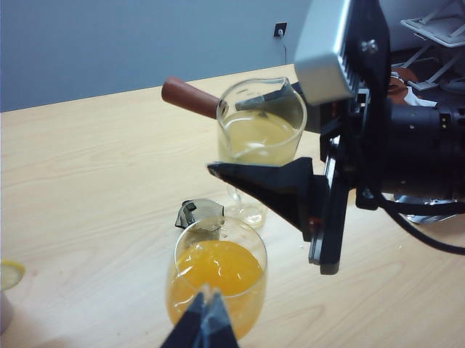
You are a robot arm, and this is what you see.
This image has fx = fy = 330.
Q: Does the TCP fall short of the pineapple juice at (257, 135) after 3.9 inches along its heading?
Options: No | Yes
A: Yes
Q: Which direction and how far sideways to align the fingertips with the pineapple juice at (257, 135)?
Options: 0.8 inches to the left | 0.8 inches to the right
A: 0.8 inches to the right
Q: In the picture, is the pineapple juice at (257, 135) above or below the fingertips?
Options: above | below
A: above
